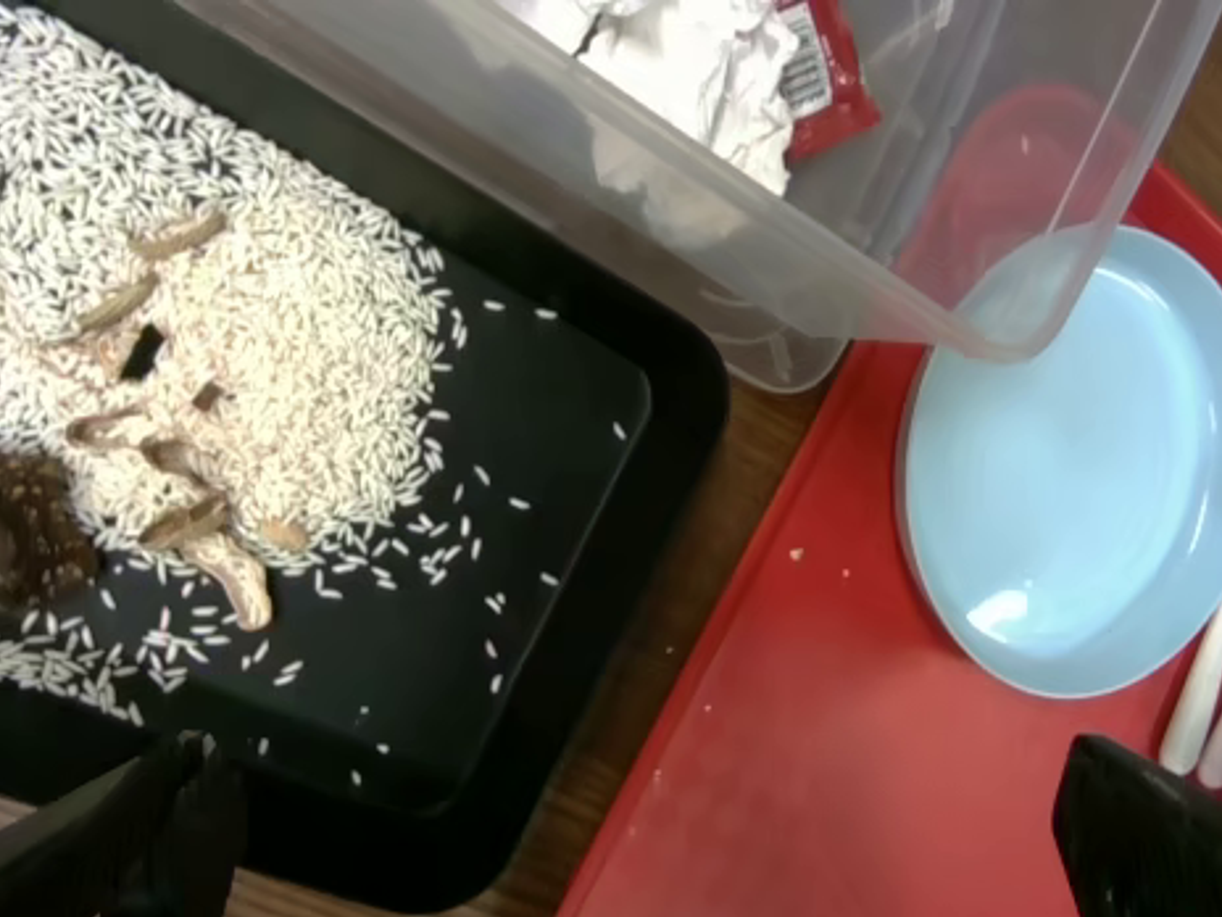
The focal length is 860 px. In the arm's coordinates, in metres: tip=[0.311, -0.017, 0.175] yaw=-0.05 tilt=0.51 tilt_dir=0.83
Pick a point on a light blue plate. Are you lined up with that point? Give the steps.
Light blue plate: pixel (1083, 449)
Spot straight below the gripper: (449, 545)
Gap right in the image ≈ 0.257 m
Gap up in the image ≈ 0.031 m
Image right, in the arm's axes = (cos(yaw), sin(yaw)) = (cos(-0.05), sin(-0.05)) = (0.999, -0.050)
Image up, in the arm's axes = (-sin(yaw), cos(yaw)) = (0.050, 0.999)
Move = gap right × image right + gap up × image up = 0.257 × (0.999, -0.050) + 0.031 × (0.050, 0.999) = (0.258, 0.018) m
Goal = tip + move = (0.311, -0.017) + (0.258, 0.018) = (0.569, 0.001) m
Length of the move = √(0.258² + 0.018²) = 0.259 m
Lined up (within 0.02 m)? 0.259 ≥ 0.02, so no
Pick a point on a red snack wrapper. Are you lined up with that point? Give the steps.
Red snack wrapper: pixel (825, 93)
Spot straight below the gripper: (449, 545)
Gap right in the image ≈ 0.122 m
Gap up in the image ≈ 0.149 m
Image right, in the arm's axes = (cos(yaw), sin(yaw)) = (cos(-0.05), sin(-0.05)) = (0.999, -0.050)
Image up, in the arm's axes = (-sin(yaw), cos(yaw)) = (0.050, 0.999)
Move = gap right × image right + gap up × image up = 0.122 × (0.999, -0.050) + 0.149 × (0.050, 0.999) = (0.129, 0.143) m
Goal = tip + move = (0.311, -0.017) + (0.129, 0.143) = (0.440, 0.126) m
Length of the move = √(0.129² + 0.143²) = 0.193 m
Lined up (within 0.02 m)? 0.193 ≥ 0.02, so no
